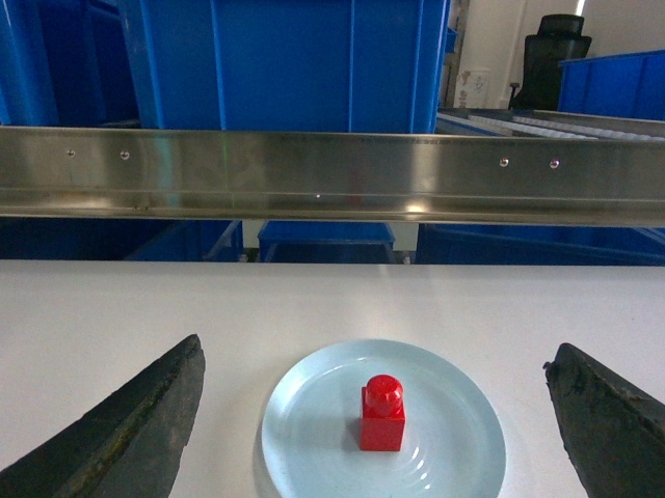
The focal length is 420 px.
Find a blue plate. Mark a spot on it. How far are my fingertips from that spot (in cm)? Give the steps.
Where the fingertips would meet: at (377, 350), depth: about 10.1 cm
Blue plate: at (313, 437), depth: about 32.1 cm
Forward = object depth - fingertip depth = 32.1 - 10.1 = 22.0 cm
Right of the fingertips: about -3.0 cm
Down from the fingertips: about 11.8 cm
Total distance = sqrt(forward^2 + right^2 + down^2) = sqrt(22.0^2 + (-3.0)^2 + 11.8^2) = 25.1 cm
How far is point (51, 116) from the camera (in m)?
0.455
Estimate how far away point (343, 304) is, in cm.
47.5
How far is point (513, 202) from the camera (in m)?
0.468
